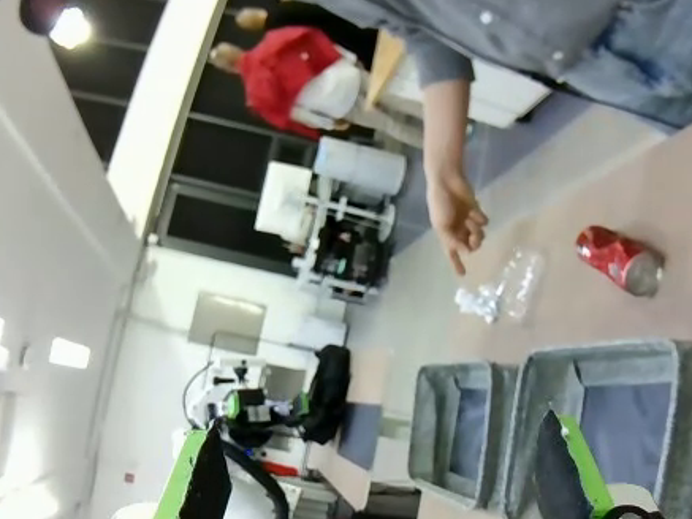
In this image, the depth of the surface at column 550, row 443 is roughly 0.4 ft.
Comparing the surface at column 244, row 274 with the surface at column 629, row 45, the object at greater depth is the surface at column 244, row 274.
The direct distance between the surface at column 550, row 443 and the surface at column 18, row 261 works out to 11.0 ft.
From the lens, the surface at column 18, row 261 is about 9.5 ft away.
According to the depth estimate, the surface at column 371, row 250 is 15.6 ft from the camera.
